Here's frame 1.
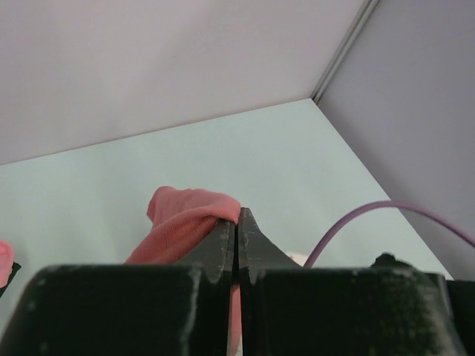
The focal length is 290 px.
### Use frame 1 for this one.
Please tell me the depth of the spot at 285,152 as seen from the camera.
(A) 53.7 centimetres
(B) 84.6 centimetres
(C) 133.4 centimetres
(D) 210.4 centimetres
(B) 84.6 centimetres

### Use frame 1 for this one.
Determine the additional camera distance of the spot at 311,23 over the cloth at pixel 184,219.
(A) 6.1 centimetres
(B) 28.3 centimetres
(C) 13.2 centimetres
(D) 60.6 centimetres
(D) 60.6 centimetres

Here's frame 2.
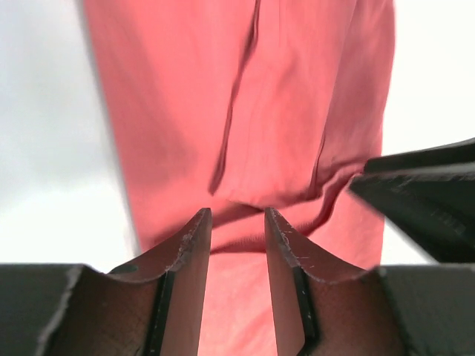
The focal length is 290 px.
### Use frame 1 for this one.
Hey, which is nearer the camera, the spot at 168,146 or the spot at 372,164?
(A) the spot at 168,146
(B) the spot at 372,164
(A) the spot at 168,146

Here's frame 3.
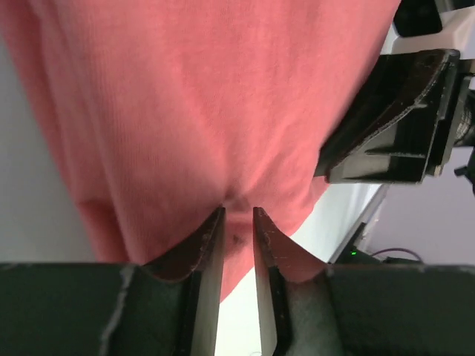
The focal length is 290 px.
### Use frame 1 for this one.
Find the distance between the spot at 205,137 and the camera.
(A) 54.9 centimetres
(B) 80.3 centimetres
(B) 80.3 centimetres

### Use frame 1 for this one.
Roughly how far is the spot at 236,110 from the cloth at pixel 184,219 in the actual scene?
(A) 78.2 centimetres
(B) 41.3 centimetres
(A) 78.2 centimetres

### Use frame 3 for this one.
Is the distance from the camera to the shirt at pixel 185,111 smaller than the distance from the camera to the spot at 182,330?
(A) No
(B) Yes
(A) No

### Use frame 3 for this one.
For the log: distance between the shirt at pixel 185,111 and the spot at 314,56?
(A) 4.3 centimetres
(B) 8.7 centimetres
(B) 8.7 centimetres

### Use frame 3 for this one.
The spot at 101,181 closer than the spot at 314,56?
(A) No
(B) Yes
(B) Yes

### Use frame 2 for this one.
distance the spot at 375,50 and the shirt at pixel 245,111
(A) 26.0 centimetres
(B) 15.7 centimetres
(B) 15.7 centimetres

